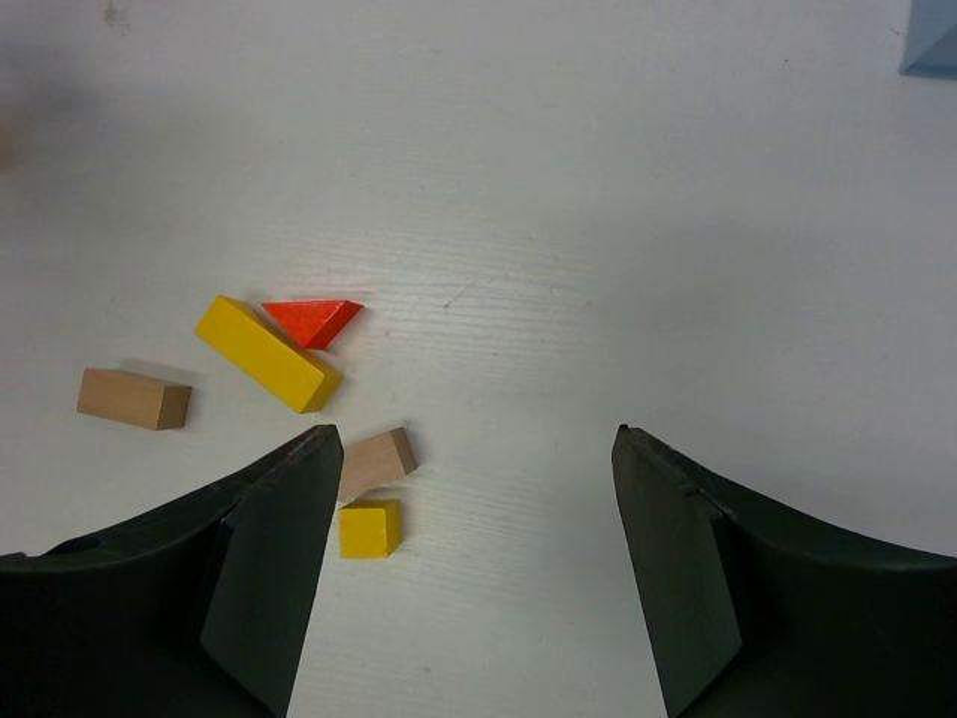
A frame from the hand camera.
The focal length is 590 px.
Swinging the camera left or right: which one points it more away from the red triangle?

right

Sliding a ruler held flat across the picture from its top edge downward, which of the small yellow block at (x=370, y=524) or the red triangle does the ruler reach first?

the red triangle

